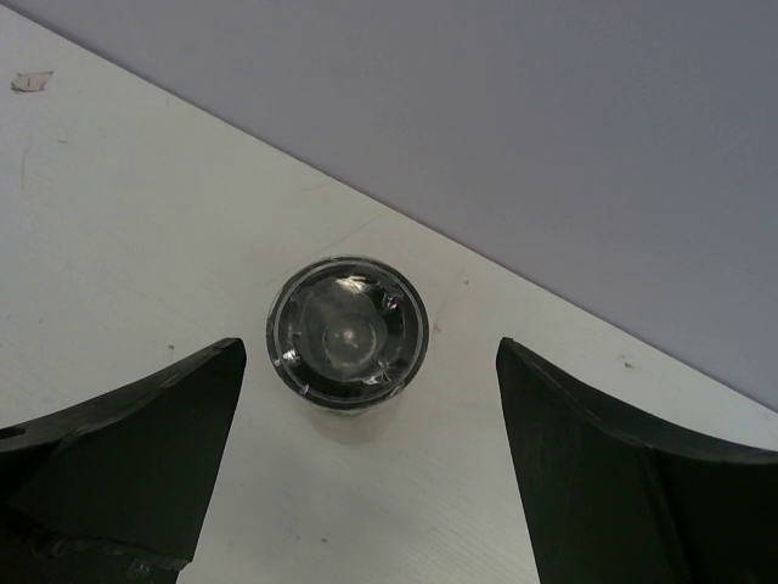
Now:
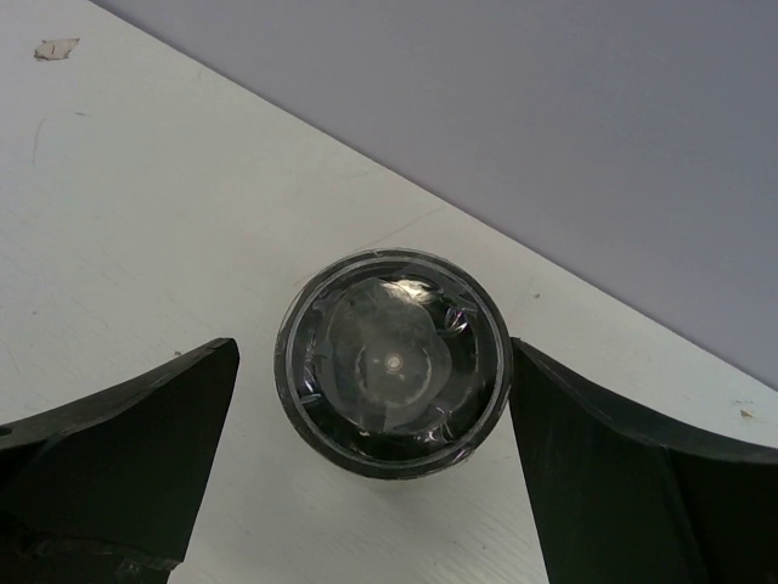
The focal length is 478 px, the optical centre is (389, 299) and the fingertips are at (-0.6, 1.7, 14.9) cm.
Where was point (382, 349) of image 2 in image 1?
[340, 326]
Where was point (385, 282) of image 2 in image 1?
[340, 280]
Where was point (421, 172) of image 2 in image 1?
[367, 184]
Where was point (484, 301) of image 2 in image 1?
[408, 288]
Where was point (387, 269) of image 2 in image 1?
[340, 270]
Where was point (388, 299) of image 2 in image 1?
[342, 291]
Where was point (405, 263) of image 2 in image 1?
[353, 265]
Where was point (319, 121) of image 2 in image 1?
[279, 142]
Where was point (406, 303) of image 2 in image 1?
[355, 293]
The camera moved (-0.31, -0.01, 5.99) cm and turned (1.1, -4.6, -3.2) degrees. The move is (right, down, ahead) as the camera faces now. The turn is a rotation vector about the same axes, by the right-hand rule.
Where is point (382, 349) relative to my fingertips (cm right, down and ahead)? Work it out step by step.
Match in image 1: (340, 326)
Lens distortion: small
With the camera's turn undone = (340, 326) rotated by (-1.1, 4.6, 3.2) degrees = (377, 333)
Shift in y = 333 - 349 = -16 px
Pixels from centre = 333 - 299 = 34 px
Depth = (focal length × move down - pixels from centre × move ahead) / shift = (478 × (-0.01) - 34 × 5.99) / (-16) = (-4.78 - 203.66) / (-16) = -208.44 / (-16) = 13.0 cm
Right of the camera = (x - centre x) × depth / focal length = (382 - 389) × 13.0 / 478 = -0.2 cm
Down from the camera = (y - centre y) × depth / focal length = (349 - 299) × 13.0 / 478 = 1.4 cm
From the fingertips = (right, down, depth) - fingertips = (-0.2, 1.4, 13.0) - (-0.6, 1.7, 14.9) = (0.4, -0.3, -1.9) cm
Between the fingers? maybe
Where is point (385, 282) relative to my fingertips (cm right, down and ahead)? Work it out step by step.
Match in image 1: (340, 280)
Lens distortion: small
With the camera's turn undone = (340, 280) rotated by (-1.1, 4.6, 3.2) degrees = (379, 288)
Shift in x = 379 - 385 = -6 px, too small to triangulate
Estimated depth ≈ 13.2 cm
Right of the camera = (x - centre x) × depth / focal length = (385 - 389) × 13.2 / 478 = -0.1 cm
Down from the camera = (y - centre y) × depth / focal length = (282 - 299) × 13.2 / 478 = -0.5 cm
From the fingertips = (right, down, depth) - fingertips = (-0.1, -0.5, 13.2) - (-0.6, 1.7, 14.9) = (0.5, -2.2, -1.7) cm
Between the fingers? no
